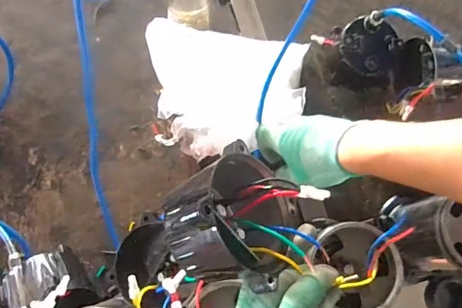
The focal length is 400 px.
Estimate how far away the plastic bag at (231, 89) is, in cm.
57.5
